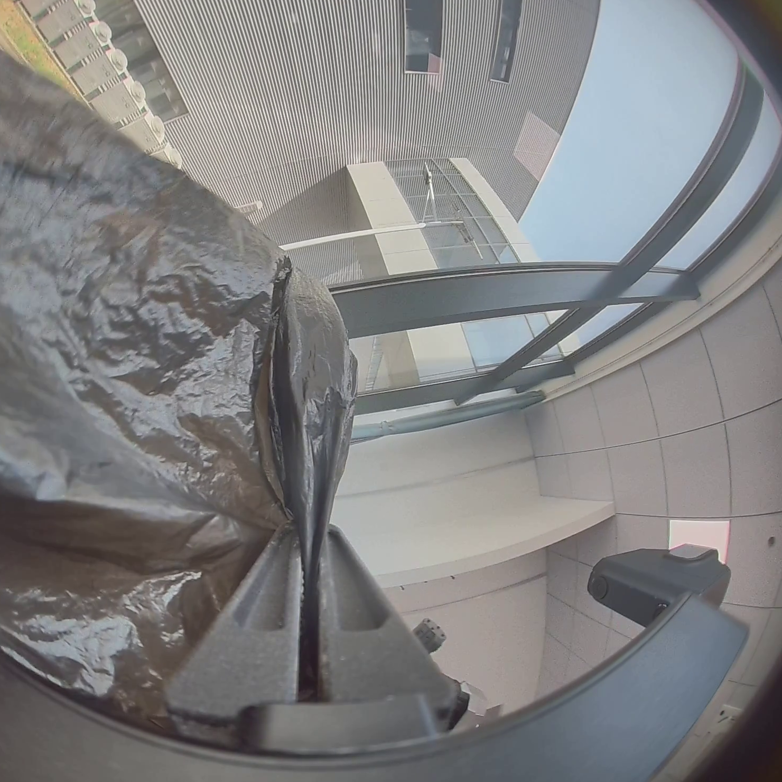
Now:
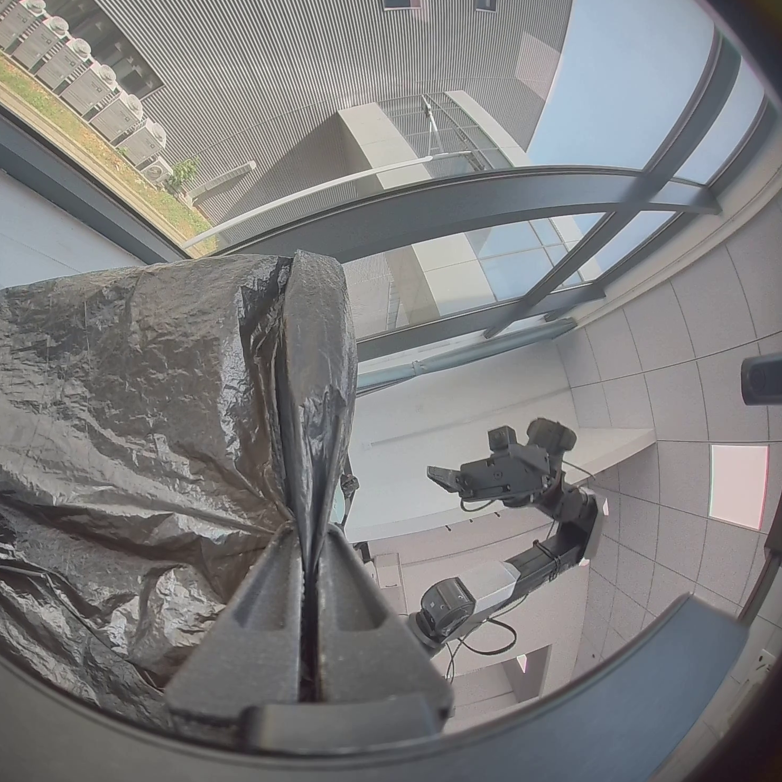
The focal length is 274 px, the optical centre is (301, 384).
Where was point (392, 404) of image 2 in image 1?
[358, 460]
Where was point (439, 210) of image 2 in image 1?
[404, 306]
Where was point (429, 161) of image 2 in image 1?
[424, 227]
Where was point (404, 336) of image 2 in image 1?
[380, 398]
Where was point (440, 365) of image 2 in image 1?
[408, 428]
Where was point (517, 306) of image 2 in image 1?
[487, 379]
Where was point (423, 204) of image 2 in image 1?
[390, 298]
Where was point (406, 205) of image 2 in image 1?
[375, 297]
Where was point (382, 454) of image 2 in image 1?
[344, 507]
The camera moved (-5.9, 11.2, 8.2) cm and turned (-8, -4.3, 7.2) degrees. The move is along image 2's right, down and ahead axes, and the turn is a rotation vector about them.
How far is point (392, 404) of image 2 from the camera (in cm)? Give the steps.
Match in image 1: (358, 460)
Lens distortion: small
With the camera's turn undone = (358, 460) rotated by (8, 4.3, -7.2) degrees = (385, 412)
Disparity in y = 412 - 404 = 8 px, too small to triangulate
Depth ~ 291.6 cm
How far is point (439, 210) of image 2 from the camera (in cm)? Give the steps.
Match in image 1: (404, 306)
Lens distortion: too large to triangulate
Depth ~ 68.4 cm
